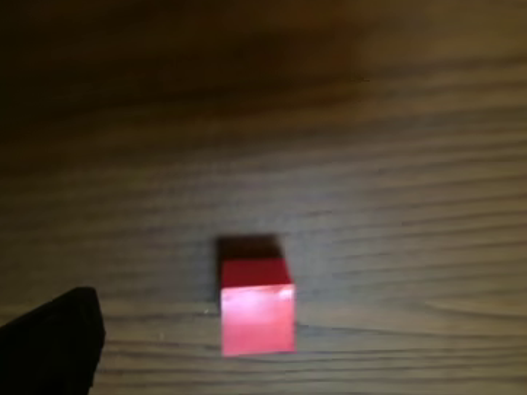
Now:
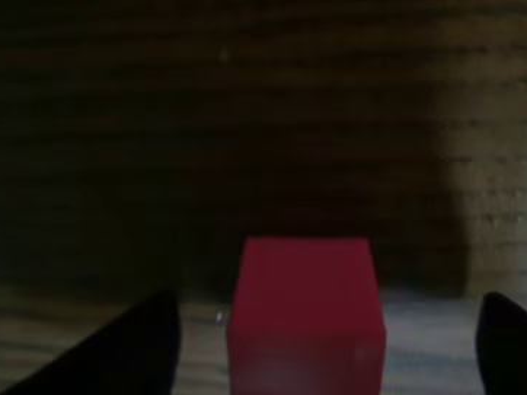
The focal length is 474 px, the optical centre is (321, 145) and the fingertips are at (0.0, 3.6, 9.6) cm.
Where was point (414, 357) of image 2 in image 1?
[316, 329]
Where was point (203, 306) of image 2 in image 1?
[198, 305]
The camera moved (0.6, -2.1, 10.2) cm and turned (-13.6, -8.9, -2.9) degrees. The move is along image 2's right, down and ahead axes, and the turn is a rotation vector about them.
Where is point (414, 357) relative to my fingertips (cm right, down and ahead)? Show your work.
In image 1: (316, 329)
Lens distortion: small
Corrected for the turn = (316, 329) rotated by (13.6, 8.9, 2.9) degrees = (382, 211)
Parallax in y = 211 - 357 = -146 px
Pixels from centre = 211 - 145 = 66 px
Depth = (focal length * move down - pixels from centre * move ahead) / parallax = (474 * (-2.1) - 66 * 10.2) / (-146) = (-995.4 - 673.2) / (-146) = -1668.6 / (-146) = 11.4 cm
Right of the camera = (x - centre x) * depth / focal length = (414 - 321) * 11.4 / 474 = 2.2 cm
Down from the camera = (y - centre y) * depth / focal length = (357 - 145) * 11.4 / 474 = 5.1 cm
From the fingertips = (right, down, depth) - fingertips = (2.2, 5.1, 11.4) - (0.0, 3.6, 9.6) = (2.2, 1.5, 1.8) cm
Between the fingers? no
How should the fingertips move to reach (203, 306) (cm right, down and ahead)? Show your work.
In image 1: (198, 305)
Lens distortion: small
Corrected for the turn = (198, 305) rotated by (13.6, 8.9, 2.9) degrees = (274, 180)
Parallax in y = 180 - 306 = -126 px
Pixels from centre = 180 - 145 = 35 px
Depth = (focal length * move down - pixels from centre * move ahead) / parallax = (474 * (-2.1) - 35 * 10.2) / (-126) = (-995.4 - 357) / (-126) = -1352.4 / (-126) = 10.7 cm
Right of the camera = (x - centre x) * depth / focal length = (203 - 321) * 10.7 / 474 = -2.7 cm
Down from the camera = (y - centre y) * depth / focal length = (306 - 145) * 10.7 / 474 = 3.6 cm
From the fingertips = (right, down, depth) - fingertips = (-2.7, 3.6, 10.7) - (0.0, 3.6, 9.6) = (-2.7, 0.0, 1.1) cm
Between the fingers? maybe
